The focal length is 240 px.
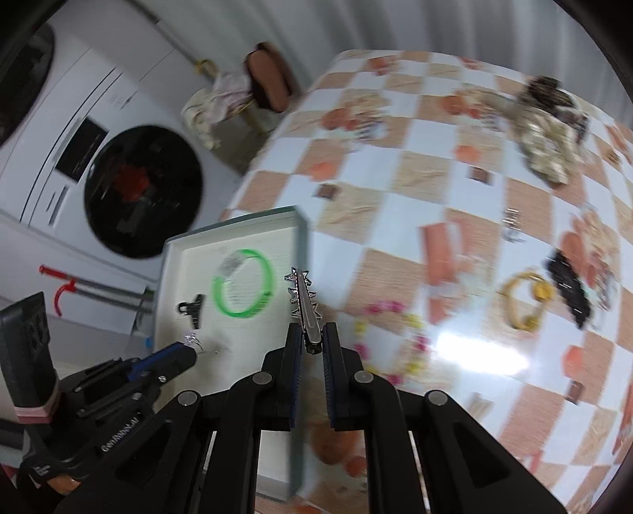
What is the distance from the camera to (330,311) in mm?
226

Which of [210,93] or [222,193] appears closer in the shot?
[210,93]

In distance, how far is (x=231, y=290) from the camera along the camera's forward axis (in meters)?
0.272

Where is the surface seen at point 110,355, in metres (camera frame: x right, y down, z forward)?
(-0.738, 0.317, 0.632)

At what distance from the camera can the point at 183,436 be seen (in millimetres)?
50

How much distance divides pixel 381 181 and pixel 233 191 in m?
0.962

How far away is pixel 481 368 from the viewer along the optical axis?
155 millimetres

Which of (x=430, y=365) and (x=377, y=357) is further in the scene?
(x=377, y=357)

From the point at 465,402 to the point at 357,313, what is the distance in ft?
0.426

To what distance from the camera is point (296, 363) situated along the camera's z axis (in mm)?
90

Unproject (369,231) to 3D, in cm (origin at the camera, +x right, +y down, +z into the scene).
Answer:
(5.9, -3.8, 23.5)

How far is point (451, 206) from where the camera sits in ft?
0.681

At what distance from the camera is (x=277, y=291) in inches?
9.83

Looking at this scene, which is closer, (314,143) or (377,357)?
(377,357)

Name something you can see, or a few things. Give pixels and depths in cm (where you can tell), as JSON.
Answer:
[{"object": "checkered tablecloth", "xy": [435, 158], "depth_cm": 22.8}, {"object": "washing machine", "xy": [139, 190], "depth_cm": 65.9}, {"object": "charm", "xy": [191, 338]}, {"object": "silver spiked hair clip", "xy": [303, 299], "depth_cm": 14.5}, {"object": "black beaded barrette", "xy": [572, 293]}, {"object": "yellow hair tie", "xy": [526, 305]}]

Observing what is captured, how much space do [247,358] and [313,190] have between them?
8.02 inches

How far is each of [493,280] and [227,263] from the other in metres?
0.288

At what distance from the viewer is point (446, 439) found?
48 mm
